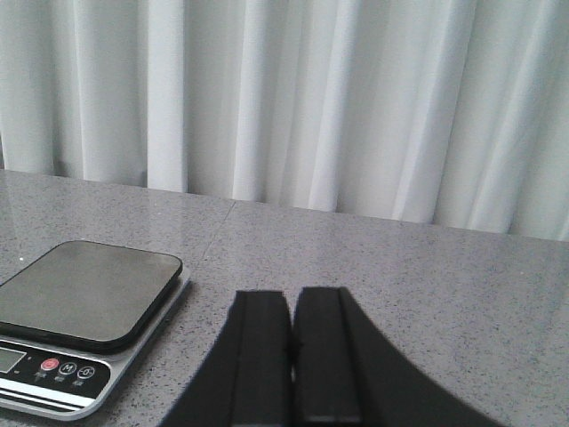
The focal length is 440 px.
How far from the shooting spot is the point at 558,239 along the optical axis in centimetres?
71.9

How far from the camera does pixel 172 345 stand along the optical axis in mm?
392

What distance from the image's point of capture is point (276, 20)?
66.1cm

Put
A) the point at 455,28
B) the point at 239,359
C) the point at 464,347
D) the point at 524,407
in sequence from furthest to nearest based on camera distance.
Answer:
1. the point at 455,28
2. the point at 464,347
3. the point at 524,407
4. the point at 239,359

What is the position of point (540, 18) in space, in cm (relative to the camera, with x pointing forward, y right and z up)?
(59.9, 35.2, 25.1)

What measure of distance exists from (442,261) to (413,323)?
164 millimetres

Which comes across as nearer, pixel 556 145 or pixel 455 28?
pixel 455 28

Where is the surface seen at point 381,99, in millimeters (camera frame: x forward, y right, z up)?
(687, 157, 163)

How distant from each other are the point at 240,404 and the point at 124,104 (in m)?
0.732

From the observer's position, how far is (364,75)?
675 millimetres

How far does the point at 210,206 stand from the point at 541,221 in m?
0.540

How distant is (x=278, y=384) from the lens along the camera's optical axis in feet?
0.244

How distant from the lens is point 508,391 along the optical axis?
14.95 inches

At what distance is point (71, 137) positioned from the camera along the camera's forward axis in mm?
766

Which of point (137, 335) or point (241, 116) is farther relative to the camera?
point (241, 116)

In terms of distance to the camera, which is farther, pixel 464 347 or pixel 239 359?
pixel 464 347

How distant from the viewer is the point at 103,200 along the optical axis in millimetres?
675

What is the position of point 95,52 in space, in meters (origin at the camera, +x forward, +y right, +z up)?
(0.676, -0.285, 0.231)

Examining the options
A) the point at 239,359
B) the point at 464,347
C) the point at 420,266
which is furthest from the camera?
the point at 420,266

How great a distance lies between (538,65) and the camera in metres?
0.619

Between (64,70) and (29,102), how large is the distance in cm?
7.8

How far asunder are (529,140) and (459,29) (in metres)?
0.199

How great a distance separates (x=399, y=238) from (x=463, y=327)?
20.7cm
